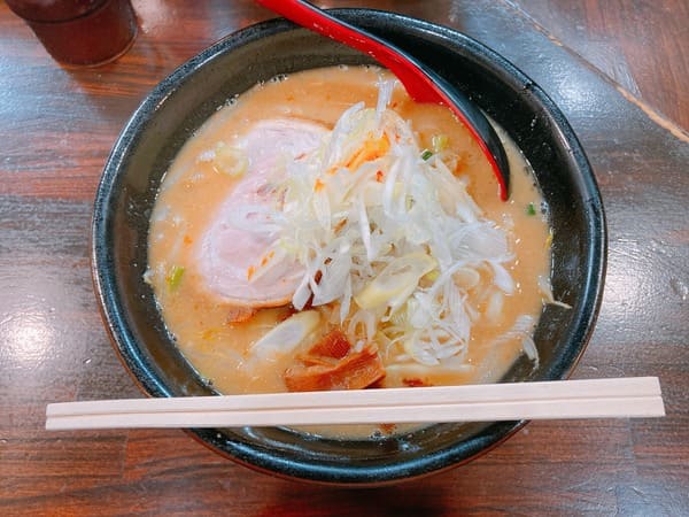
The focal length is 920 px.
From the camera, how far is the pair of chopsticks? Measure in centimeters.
28.8 cm
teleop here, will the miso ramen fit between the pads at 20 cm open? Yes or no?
yes
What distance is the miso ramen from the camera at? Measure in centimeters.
33.7 cm
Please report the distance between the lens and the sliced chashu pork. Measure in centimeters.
35.8 cm
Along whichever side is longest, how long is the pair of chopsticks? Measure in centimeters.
19.2 cm
